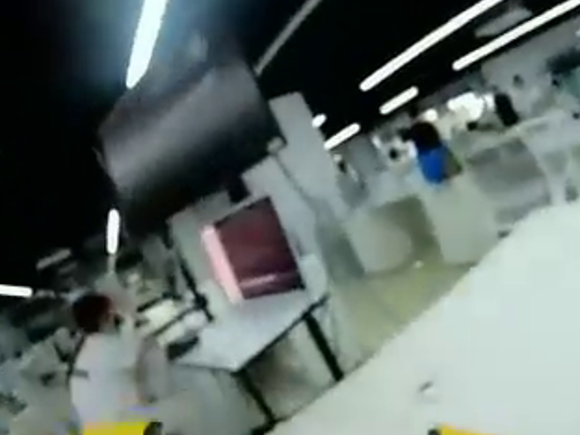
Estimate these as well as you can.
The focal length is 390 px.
In camera coordinates, the spot at pixel (566, 376) has a depth of 36 centimeters.
The depth at the spot at pixel (508, 196) is 185 centimeters.
Of the spot at pixel (144, 361) and the spot at pixel (175, 75), nearest the camera position is the spot at pixel (175, 75).
